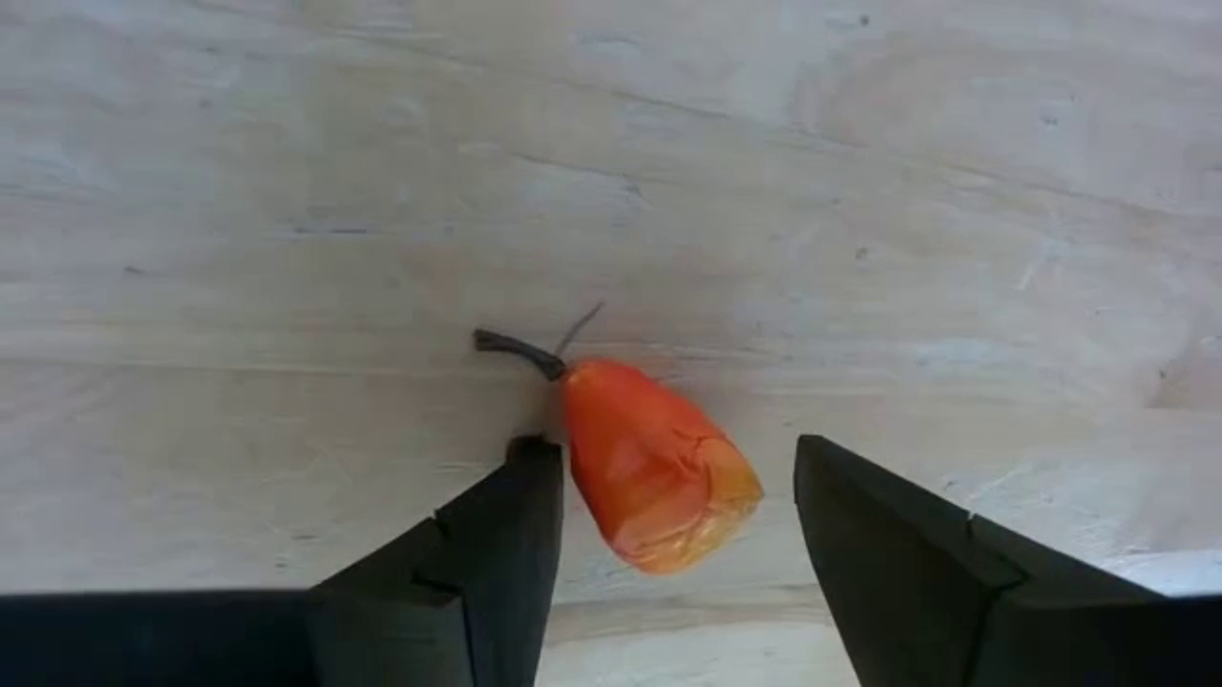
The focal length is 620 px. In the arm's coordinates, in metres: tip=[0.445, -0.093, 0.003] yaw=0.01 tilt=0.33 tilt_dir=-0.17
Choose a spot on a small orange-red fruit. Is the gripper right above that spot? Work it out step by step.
Small orange-red fruit: at (653, 468)
Spot straight below the gripper: (673, 457)
Error right in the picture ≈ -0.010 m
Error up in the picture ≈ 0.008 m
Picture right, in the arm's axes = (cos(yaw), sin(yaw)) = (cos(0.01), sin(0.01)) = (1.000, 0.010)
Picture up, in the arm's axes = (-sin(yaw), cos(yaw)) = (-0.010, 1.000)
Move = error right × picture right + error up × picture up = -0.010 × (1.000, 0.010) + 0.008 × (-0.010, 1.000) = (-0.010, 0.008) m
New position = tip + move = (0.445, -0.093) + (-0.010, 0.008) = (0.435, -0.085) m
Distance to move = √((-0.010)² + 0.008²) = 0.013 m
Lined up (within 0.02 m)? 0.013 < 0.02, so yes
